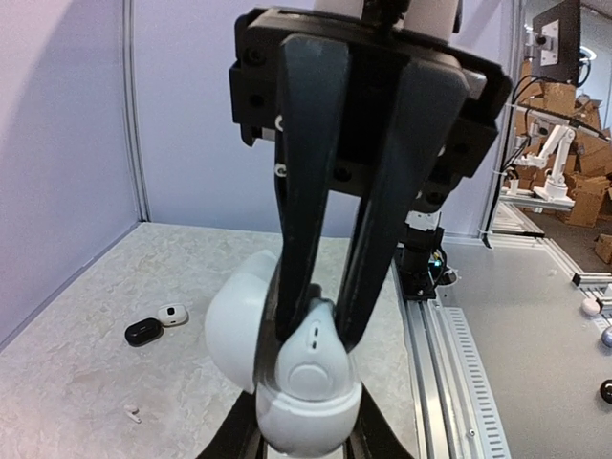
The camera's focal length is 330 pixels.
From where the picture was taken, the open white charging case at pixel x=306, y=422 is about 2.3 inches away.
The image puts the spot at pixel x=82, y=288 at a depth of 23.2 inches.
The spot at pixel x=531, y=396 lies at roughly 14.5 inches from the camera.
